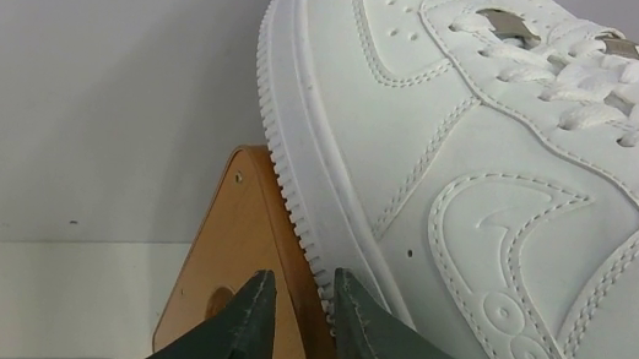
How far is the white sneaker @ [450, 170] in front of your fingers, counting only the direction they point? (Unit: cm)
~1.0 centimeters
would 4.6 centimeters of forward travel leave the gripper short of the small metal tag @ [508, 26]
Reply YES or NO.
YES
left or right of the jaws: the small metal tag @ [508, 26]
Right
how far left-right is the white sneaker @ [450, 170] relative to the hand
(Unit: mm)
Right 39 millimeters
